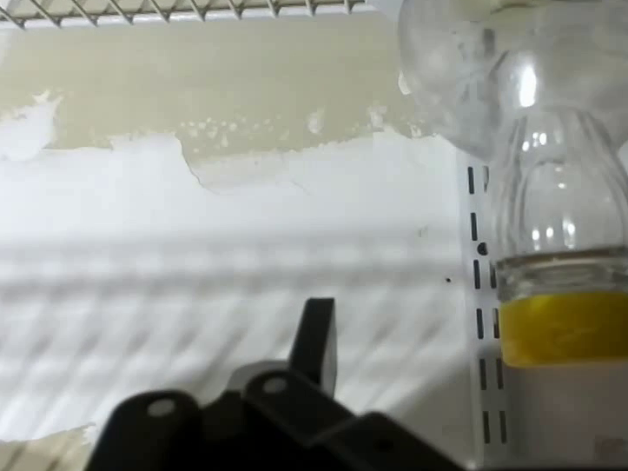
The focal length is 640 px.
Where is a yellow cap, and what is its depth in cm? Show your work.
Location: (573, 327)
Endpoints: (568, 293), (574, 362)
Size in the image = √((574 − 568)² + (362 − 293)²) = 69 px
Real size ≈ 1.6 cm
Depth = focal length × real size / size in the image = 640 × 1.6 / 69 = 14.8 cm
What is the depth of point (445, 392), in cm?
41.0
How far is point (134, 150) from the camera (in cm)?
45.4
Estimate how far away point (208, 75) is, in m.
0.465
